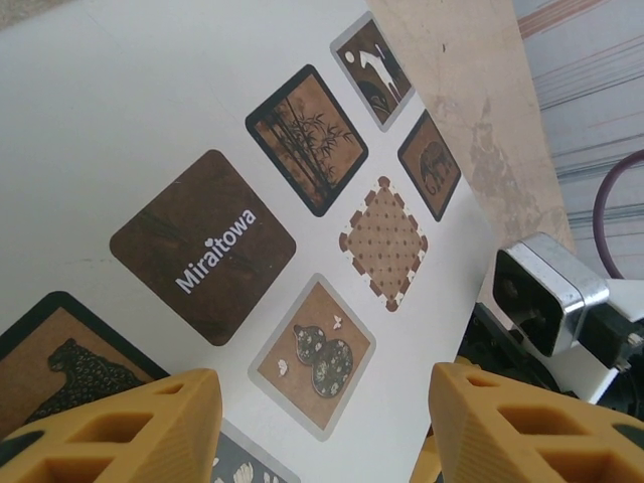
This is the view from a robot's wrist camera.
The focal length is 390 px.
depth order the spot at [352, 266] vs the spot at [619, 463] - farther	the spot at [352, 266]
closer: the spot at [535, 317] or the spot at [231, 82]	the spot at [231, 82]
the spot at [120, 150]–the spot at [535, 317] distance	17.7 centimeters
